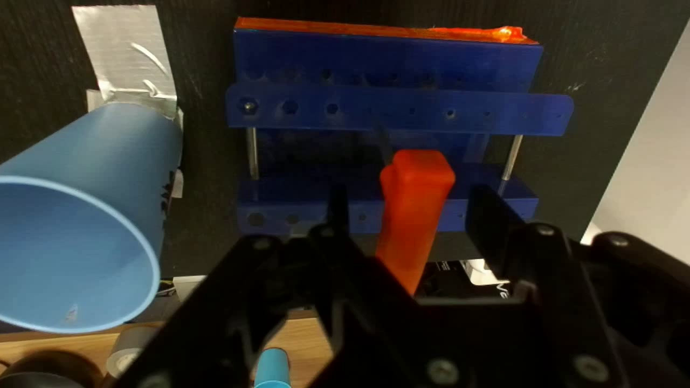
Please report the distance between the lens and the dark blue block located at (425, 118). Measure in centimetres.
~22.0 centimetres
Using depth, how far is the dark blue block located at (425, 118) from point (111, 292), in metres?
~0.185 metres
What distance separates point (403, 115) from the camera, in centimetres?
~21.8 centimetres
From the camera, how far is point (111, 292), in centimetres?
~19.5 centimetres
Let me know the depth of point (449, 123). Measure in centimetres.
~22.3 centimetres
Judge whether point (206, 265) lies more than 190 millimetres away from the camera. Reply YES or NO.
YES
